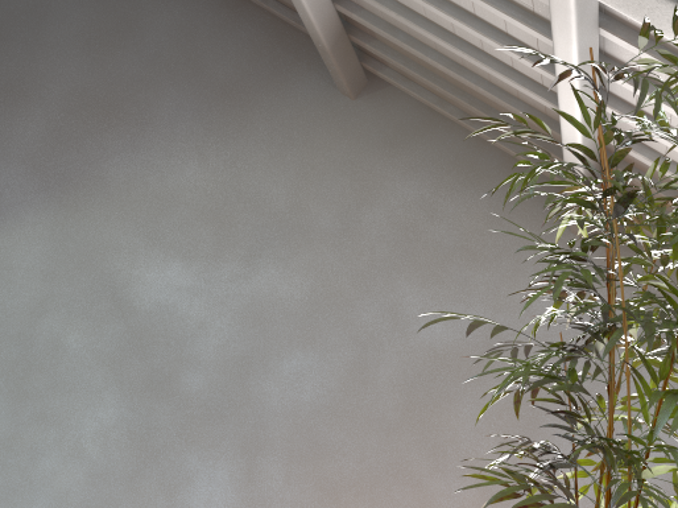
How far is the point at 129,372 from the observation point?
27.7 feet

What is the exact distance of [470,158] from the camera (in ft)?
27.4

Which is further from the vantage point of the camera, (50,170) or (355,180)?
(50,170)

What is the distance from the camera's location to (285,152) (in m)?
8.66

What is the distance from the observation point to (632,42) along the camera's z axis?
5.30 m

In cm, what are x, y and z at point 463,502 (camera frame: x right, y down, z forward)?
(83, 165, 768)

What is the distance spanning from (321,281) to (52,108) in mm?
2534

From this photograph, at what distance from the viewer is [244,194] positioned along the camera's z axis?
864cm

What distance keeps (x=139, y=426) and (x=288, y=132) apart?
2.37 meters

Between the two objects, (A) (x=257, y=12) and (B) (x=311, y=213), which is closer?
(B) (x=311, y=213)

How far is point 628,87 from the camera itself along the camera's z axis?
575 cm

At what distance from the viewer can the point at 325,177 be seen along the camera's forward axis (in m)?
8.54

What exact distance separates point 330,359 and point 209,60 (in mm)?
2501

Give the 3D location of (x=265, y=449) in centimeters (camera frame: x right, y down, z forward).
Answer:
(-50, 134, 808)

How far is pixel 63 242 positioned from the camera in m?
8.85

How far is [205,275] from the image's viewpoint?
8532 mm

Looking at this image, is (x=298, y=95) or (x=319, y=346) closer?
(x=319, y=346)

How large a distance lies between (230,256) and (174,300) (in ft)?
1.65

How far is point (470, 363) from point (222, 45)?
3086 mm

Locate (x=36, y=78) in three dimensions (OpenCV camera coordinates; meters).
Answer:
(-2.27, -1.32, 9.28)

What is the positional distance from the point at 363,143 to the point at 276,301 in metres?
1.31
